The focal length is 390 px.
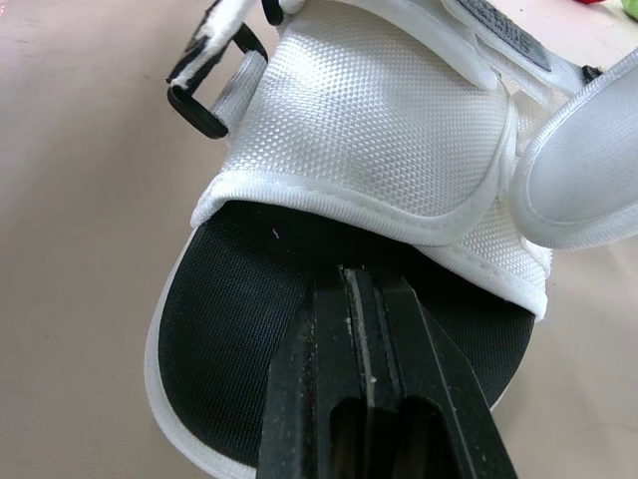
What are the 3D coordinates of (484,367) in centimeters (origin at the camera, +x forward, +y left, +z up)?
(10.5, -4.4, -3.3)

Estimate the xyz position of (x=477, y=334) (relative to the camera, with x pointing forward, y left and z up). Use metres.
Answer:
(0.105, -0.042, -0.025)

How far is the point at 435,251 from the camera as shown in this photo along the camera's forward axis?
9.7 cm

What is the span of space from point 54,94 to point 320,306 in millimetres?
162

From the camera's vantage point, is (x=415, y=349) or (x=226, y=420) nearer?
(x=415, y=349)

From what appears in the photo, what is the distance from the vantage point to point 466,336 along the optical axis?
4.07 inches

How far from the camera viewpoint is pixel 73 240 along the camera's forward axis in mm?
123

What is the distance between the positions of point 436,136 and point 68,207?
0.394 feet

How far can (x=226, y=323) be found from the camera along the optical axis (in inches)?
3.58

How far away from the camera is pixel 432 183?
98mm

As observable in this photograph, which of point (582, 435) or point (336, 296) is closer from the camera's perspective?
point (336, 296)

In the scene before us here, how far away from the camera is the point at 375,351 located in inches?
2.42

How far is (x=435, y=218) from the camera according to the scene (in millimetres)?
95

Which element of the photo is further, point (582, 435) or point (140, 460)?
point (582, 435)

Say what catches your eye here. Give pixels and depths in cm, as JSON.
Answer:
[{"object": "sandal", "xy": [378, 130], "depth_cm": 9.6}]

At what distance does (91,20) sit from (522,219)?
0.22 meters

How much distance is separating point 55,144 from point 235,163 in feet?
0.32

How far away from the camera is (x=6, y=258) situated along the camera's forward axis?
11.6cm
